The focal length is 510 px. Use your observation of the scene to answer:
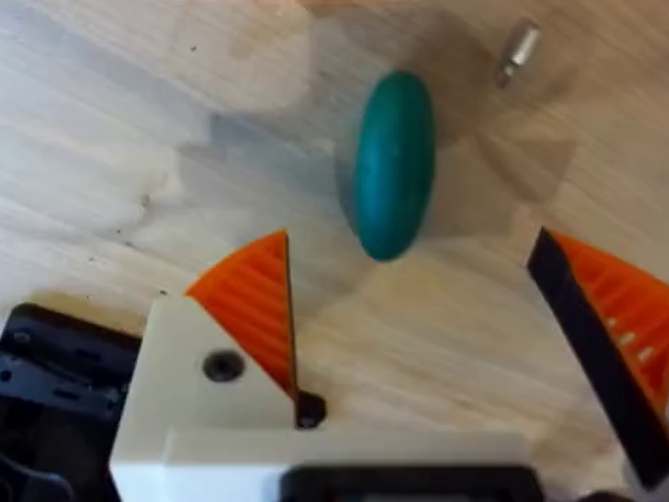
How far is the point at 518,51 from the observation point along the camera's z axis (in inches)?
8.89

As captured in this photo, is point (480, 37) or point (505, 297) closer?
point (480, 37)

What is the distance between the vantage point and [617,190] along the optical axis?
0.897 feet

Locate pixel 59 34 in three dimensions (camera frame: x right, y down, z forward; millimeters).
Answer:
(-109, -86, 194)

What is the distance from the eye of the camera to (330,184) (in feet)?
0.821

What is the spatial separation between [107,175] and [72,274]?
0.066 metres

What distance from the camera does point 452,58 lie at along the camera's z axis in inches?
8.80

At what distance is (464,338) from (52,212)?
0.247 m

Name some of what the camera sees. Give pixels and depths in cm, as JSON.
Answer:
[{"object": "vegetable", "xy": [393, 163], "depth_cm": 21.6}, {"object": "tiny silver screw", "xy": [521, 52], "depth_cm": 22.6}]

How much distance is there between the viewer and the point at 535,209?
0.275 meters

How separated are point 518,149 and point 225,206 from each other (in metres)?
0.144

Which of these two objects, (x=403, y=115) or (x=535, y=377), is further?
(x=535, y=377)

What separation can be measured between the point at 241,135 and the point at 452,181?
105mm

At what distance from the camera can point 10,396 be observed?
0.302 m

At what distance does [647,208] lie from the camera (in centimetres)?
28.2

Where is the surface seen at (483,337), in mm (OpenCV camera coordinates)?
(92, 54, 328)

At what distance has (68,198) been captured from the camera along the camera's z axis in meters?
0.235
